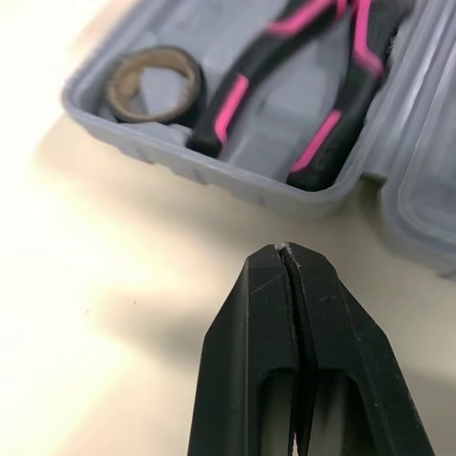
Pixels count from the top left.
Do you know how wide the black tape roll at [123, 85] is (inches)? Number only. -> 1.6
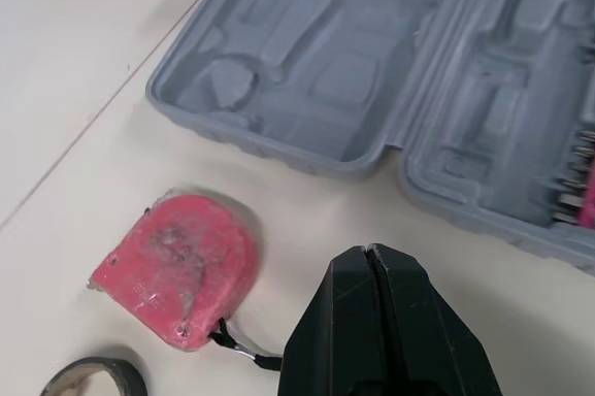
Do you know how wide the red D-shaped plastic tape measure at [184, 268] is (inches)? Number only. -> 2.2
